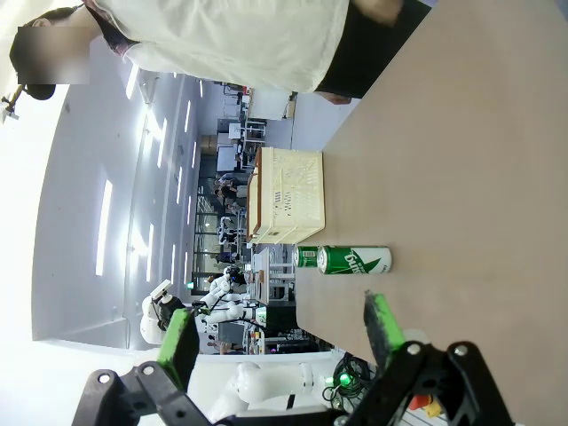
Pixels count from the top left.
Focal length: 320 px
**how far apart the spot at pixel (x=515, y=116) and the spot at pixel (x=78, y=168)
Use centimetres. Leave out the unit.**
291.3

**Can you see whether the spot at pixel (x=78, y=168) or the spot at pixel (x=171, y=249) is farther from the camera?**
spot at pixel (x=171, y=249)

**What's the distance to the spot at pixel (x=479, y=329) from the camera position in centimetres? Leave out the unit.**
33.7

